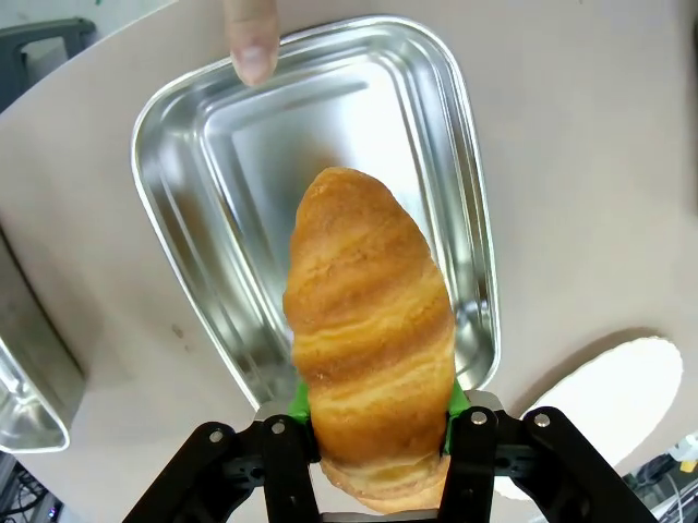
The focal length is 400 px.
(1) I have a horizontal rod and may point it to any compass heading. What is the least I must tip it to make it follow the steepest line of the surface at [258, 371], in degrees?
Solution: 85
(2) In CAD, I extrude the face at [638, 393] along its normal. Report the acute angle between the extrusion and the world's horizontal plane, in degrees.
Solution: 86
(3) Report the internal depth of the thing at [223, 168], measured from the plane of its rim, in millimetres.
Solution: 53
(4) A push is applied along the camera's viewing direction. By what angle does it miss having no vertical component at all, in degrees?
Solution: 64
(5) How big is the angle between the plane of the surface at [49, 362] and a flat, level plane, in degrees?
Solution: 81
